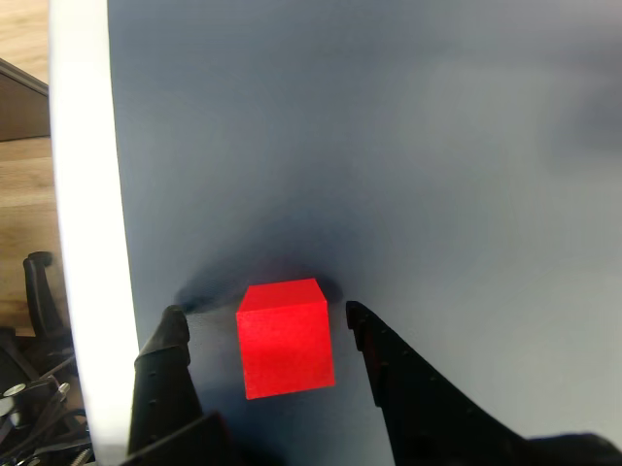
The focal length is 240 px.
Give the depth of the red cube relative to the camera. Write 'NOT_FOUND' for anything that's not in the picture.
101 mm

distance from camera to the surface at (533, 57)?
141 mm

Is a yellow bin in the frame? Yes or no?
no

